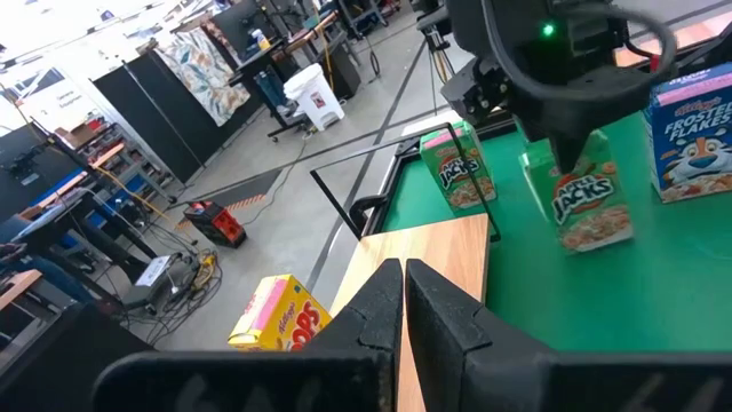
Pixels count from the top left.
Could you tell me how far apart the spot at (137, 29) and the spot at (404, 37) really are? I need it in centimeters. 366.8 cm.
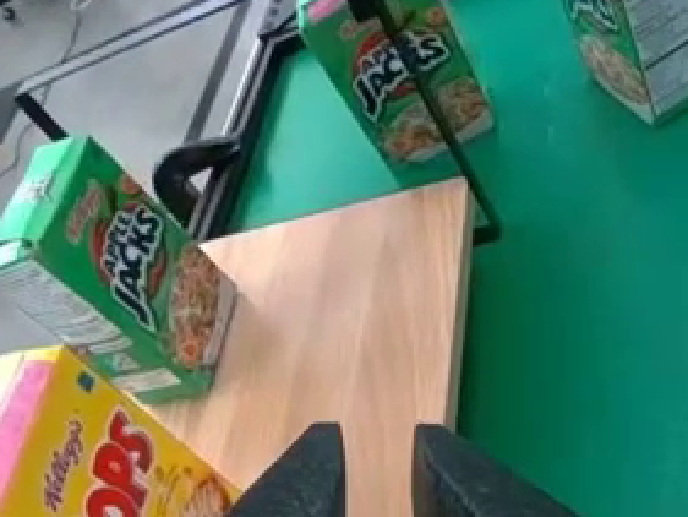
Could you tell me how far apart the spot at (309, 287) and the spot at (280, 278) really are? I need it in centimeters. 2.4 cm.
